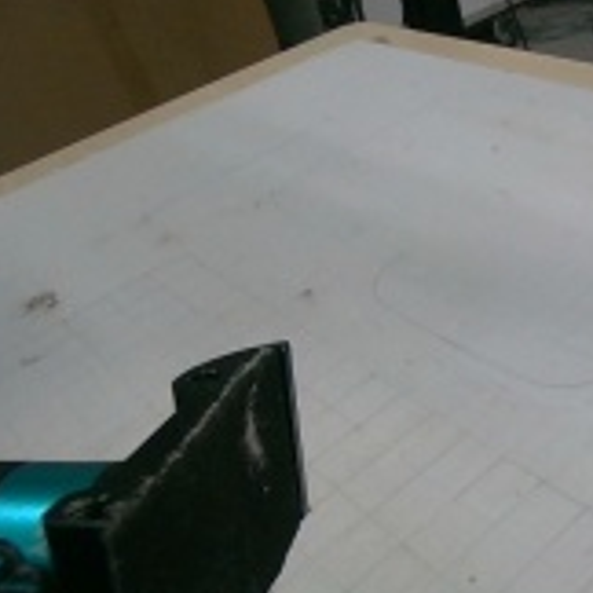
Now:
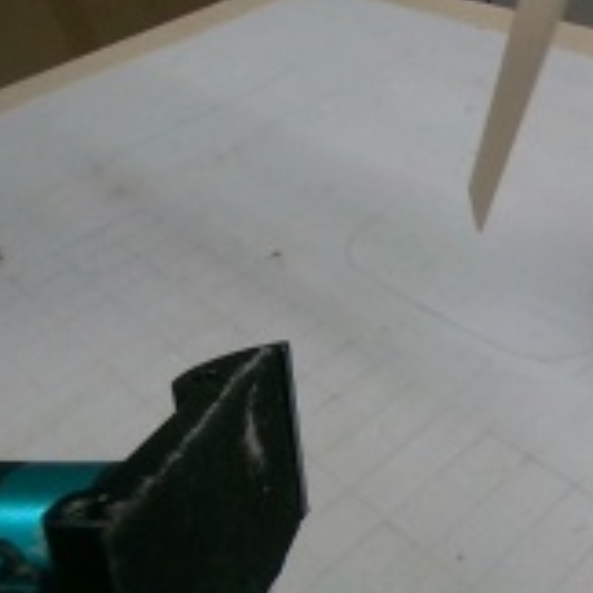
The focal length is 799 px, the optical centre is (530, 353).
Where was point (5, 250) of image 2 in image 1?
[59, 296]
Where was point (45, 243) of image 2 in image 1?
[96, 288]
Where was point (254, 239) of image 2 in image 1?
[288, 279]
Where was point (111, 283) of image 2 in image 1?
[154, 324]
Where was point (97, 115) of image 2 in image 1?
[147, 168]
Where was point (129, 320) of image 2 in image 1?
[170, 358]
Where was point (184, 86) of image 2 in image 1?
[229, 138]
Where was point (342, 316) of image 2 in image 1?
[368, 350]
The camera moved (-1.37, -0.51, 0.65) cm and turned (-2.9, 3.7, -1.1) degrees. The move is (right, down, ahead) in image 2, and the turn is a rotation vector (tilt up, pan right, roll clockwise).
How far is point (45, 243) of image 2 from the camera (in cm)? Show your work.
Same point in image 1: (96, 288)
Lens distortion: small
Without the rotation = (96, 288) rotated by (2.9, -3.7, 1.1) degrees = (26, 235)
Parallax in x = 26 - 45 = -19 px
Pixels from centre = 26 - 530 = -504 px
Depth = (focal length × move right - pixels from centre × move ahead) / parallax = (799 × (-1.37) - (-504) × 0.65) / (-19) = (-1094.63 - (-327.6)) / (-19) = -767.03 / (-19) = 40.4 cm
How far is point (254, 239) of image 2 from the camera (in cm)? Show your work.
Same point in image 1: (288, 279)
Lens distortion: small
Without the rotation = (288, 279) rotated by (2.9, -3.7, 1.1) degrees = (231, 231)
Parallax in x = 231 - 254 = -23 px
Pixels from centre = 231 - 530 = -299 px
Depth = (focal length × move right - pixels from centre × move ahead) / parallax = (799 × (-1.37) - (-299) × 0.65) / (-23) = (-1094.63 - (-194.35)) / (-23) = -900.28 / (-23) = 39.1 cm
